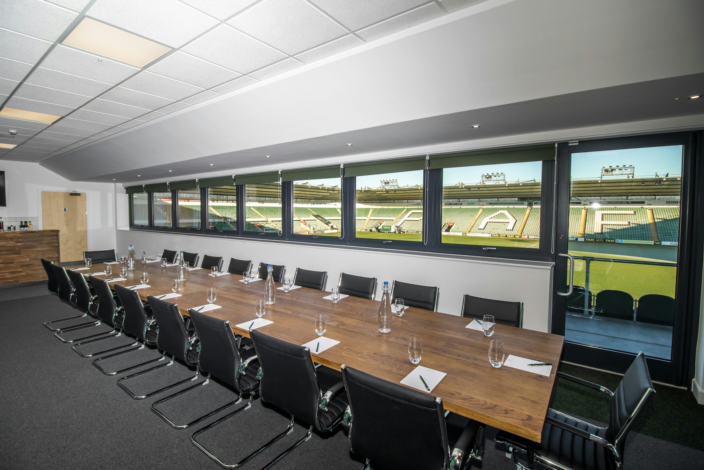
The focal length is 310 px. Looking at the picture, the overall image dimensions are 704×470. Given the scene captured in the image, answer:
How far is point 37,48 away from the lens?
2691 millimetres

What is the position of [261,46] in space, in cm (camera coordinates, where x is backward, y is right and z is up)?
(-265, -77, 160)

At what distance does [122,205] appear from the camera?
9.93 metres

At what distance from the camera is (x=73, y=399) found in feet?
9.14

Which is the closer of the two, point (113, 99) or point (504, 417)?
point (504, 417)

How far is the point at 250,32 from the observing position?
8.04ft

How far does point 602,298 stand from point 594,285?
0.18 meters

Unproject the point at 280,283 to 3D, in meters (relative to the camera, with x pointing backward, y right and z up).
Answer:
(-4.11, -0.95, -0.64)

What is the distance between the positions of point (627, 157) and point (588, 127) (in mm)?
501

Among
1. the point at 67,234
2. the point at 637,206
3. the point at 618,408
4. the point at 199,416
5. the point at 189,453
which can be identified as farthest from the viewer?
the point at 67,234

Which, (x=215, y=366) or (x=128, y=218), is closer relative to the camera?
(x=215, y=366)

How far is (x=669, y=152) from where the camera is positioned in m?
2.99

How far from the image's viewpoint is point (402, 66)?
2.59 meters

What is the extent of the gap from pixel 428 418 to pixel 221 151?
4767 mm

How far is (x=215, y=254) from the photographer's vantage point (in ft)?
23.3

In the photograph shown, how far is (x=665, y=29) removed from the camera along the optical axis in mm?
1807

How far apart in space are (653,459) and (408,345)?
1892 millimetres

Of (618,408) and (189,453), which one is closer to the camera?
(618,408)

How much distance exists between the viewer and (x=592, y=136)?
10.2 ft

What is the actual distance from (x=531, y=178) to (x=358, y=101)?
2217 millimetres

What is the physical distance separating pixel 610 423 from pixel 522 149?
2.73 meters

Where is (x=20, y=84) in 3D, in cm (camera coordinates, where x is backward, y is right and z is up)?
(-342, -364, 165)

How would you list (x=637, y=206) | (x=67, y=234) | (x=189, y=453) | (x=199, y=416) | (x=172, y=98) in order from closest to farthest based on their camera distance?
(x=189, y=453), (x=199, y=416), (x=637, y=206), (x=172, y=98), (x=67, y=234)
